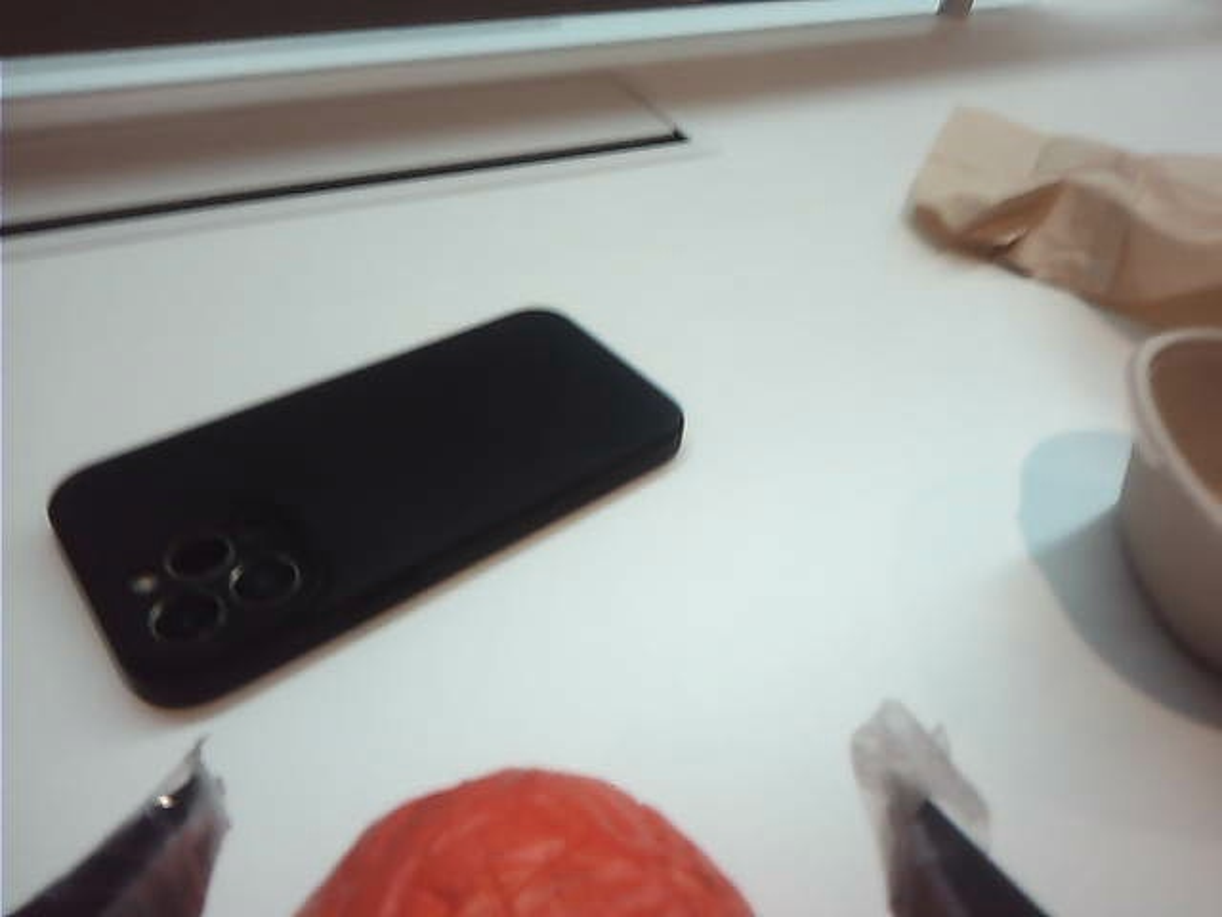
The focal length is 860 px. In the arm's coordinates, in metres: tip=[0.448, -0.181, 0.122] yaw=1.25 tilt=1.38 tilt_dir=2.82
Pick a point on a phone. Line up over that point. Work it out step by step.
Phone: pixel (231, 543)
Where the gripper would land: (545, 870)
Error right in the picture ≈ -0.086 m
Error up in the picture ≈ 0.101 m
Picture right, in the arm's axes = (cos(yaw), sin(yaw)) = (cos(1.25), sin(1.25)) = (0.315, 0.949)
Picture up, in the arm's axes = (-sin(yaw), cos(yaw)) = (-0.949, 0.315)
Move = error right × picture right + error up × picture up = -0.086 × (0.315, 0.949) + 0.101 × (-0.949, 0.315) = (-0.123, -0.050) m
Target = tip + move = (0.448, -0.181) + (-0.123, -0.050) = (0.325, -0.231) m
Length of the move = √((-0.123)² + (-0.050)²) = 0.133 m
Lined up already (within 0.02 m)? 0.133 ≥ 0.02, so no
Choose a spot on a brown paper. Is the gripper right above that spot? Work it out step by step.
Brown paper: pixel (1110, 224)
Where the gripper would land: (545, 870)
Error right in the picture ≈ 0.209 m
Error up in the picture ≈ 0.298 m
Picture right, in the arm's axes = (cos(yaw), sin(yaw)) = (cos(1.25), sin(1.25)) = (0.315, 0.949)
Picture up, in the arm's axes = (-sin(yaw), cos(yaw)) = (-0.949, 0.315)
Move = error right × picture right + error up × picture up = 0.209 × (0.315, 0.949) + 0.298 × (-0.949, 0.315) = (-0.217, 0.292) m
Target = tip + move = (0.448, -0.181) + (-0.217, 0.292) = (0.231, 0.111) m
Length of the move = √((-0.217)² + 0.292²) = 0.364 m
Lined up (within 0.02 m)? 0.364 ≥ 0.02, so no
